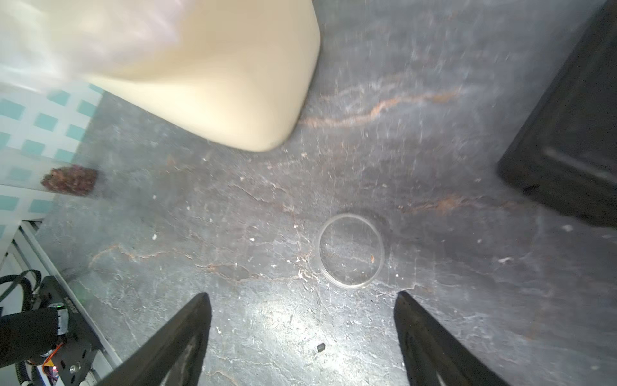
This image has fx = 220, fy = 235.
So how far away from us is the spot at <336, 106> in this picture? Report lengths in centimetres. 25.6
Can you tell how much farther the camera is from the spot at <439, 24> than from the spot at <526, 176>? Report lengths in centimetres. 8.0
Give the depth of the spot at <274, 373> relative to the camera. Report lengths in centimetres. 21.8
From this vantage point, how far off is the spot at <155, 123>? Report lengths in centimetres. 38.3
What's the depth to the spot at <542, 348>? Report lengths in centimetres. 15.4
